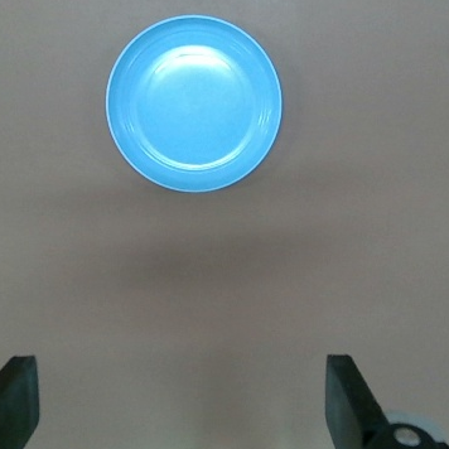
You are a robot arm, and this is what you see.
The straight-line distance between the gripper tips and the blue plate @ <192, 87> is 43 cm.
